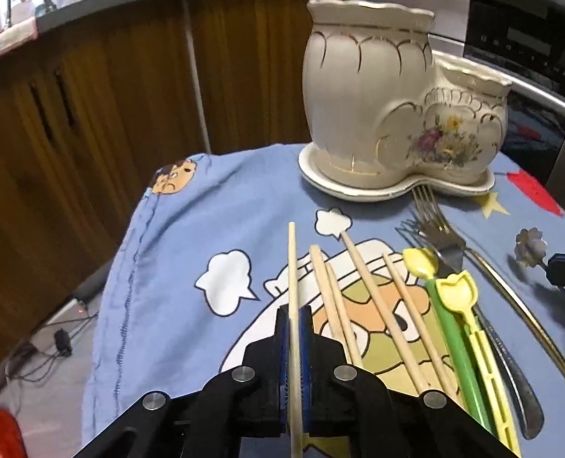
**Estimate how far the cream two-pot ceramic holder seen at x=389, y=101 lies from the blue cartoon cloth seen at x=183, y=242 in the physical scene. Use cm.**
around 16.3 centimetres

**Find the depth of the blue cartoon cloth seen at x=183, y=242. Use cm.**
around 19.6 centimetres

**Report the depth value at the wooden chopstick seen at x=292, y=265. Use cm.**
around 16.3 centimetres

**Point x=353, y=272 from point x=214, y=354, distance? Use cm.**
around 9.8 centimetres

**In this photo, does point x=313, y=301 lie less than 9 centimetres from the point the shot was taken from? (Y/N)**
N

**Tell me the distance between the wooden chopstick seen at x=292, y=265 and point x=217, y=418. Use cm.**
around 10.9 centimetres

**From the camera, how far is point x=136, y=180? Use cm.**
around 72.9 centimetres

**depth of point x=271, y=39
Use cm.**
around 51.3 centimetres

